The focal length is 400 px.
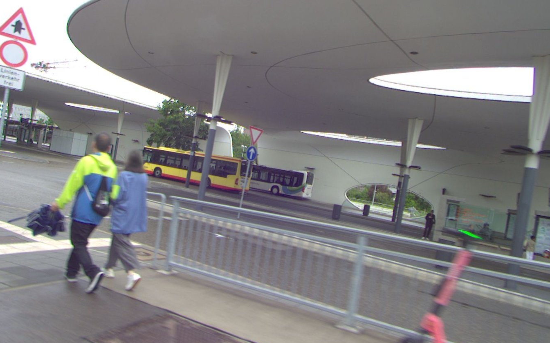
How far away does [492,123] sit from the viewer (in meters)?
22.6

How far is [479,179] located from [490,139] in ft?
52.3

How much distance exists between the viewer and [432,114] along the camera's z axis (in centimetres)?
2306

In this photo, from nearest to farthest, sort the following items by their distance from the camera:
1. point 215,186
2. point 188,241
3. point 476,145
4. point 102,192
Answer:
point 102,192, point 188,241, point 476,145, point 215,186

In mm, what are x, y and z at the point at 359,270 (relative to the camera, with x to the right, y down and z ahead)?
(2283, 2595, 11190)

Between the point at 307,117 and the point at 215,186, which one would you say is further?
the point at 215,186

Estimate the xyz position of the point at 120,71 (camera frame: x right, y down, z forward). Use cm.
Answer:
(-979, -612, 2487)

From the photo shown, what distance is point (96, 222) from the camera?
4.18m

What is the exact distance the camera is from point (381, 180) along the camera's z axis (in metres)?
45.2

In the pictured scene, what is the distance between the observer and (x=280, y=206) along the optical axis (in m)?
30.8

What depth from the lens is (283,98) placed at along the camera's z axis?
966 inches

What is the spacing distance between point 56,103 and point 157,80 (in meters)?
39.5

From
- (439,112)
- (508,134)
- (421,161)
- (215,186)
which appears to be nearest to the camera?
(439,112)

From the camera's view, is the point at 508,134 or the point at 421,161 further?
the point at 421,161

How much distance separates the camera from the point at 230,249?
34.0 ft

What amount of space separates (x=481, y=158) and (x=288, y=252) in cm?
3013

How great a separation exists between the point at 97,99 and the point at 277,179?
70.8 feet

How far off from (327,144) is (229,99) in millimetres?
20837

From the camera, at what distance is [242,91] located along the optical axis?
24.6 m

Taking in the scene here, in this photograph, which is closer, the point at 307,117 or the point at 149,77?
the point at 149,77

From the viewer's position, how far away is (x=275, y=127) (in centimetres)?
3875

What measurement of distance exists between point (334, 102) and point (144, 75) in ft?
38.4

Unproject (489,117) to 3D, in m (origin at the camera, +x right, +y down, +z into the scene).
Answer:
(11.03, -2.68, 21.95)
